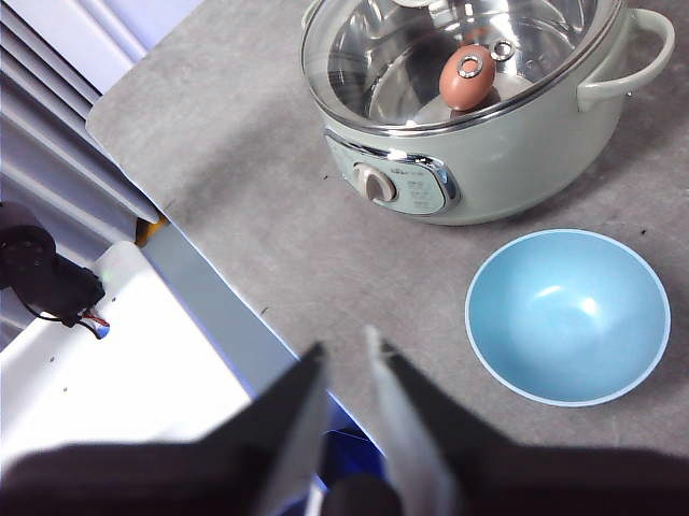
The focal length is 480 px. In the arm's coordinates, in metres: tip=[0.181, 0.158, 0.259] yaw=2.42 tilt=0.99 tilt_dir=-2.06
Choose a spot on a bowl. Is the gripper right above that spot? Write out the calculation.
Bowl: pixel (567, 311)
Spot straight below the gripper: (468, 486)
Error right in the image ~ 0.087 m
Error up in the image ~ 0.110 m
Image right, in the arm's axes = (cos(yaw), sin(yaw)) = (cos(2.42), sin(2.42)) = (-0.751, 0.661)
Image up, in the arm's axes = (-sin(yaw), cos(yaw)) = (-0.661, -0.751)
Move = error right * image right + error up * image up = 0.087 * (-0.751, 0.661) + 0.110 * (-0.661, -0.751) = (-0.138, -0.025) m
New position = tip + move = (0.181, 0.158) + (-0.138, -0.025) = (0.043, 0.133) m
Length of the move = sqrt((-0.138)**2 + (-0.025)**2) = 0.140 m
Lined up (within 0.02 m)? 0.140 >= 0.02, so no
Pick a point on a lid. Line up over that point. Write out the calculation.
Lid: pixel (374, 54)
Spot straight below the gripper: (468, 486)
Error right in the image ~ -0.031 m
Error up in the image ~ 0.351 m
Image right, in the arm's axes = (cos(yaw), sin(yaw)) = (cos(2.42), sin(2.42)) = (-0.751, 0.661)
Image up, in the arm's axes = (-sin(yaw), cos(yaw)) = (-0.661, -0.751)
Move = error right * image right + error up * image up = -0.031 * (-0.751, 0.661) + 0.351 * (-0.661, -0.751) = (-0.209, -0.284) m
New position = tip + move = (0.181, 0.158) + (-0.209, -0.284) = (-0.028, -0.126) m
Length of the move = sqrt((-0.209)**2 + (-0.284)**2) = 0.353 m
Already lined up (within 0.02 m)? 0.353 >= 0.02, so no
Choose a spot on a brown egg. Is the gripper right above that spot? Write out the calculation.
Brown egg: pixel (467, 75)
Spot straight below the gripper: (468, 486)
Error right in the image ~ 0.047 m
Error up in the image ~ 0.284 m
Image right, in the arm's axes = (cos(yaw), sin(yaw)) = (cos(2.42), sin(2.42)) = (-0.751, 0.661)
Image up, in the arm's axes = (-sin(yaw), cos(yaw)) = (-0.661, -0.751)
Move = error right * image right + error up * image up = 0.047 * (-0.751, 0.661) + 0.284 * (-0.661, -0.751) = (-0.223, -0.182) m
New position = tip + move = (0.181, 0.158) + (-0.223, -0.182) = (-0.042, -0.024) m
Length of the move = sqrt((-0.223)**2 + (-0.182)**2) = 0.288 m
Lined up (within 0.02 m)? 0.288 >= 0.02, so no
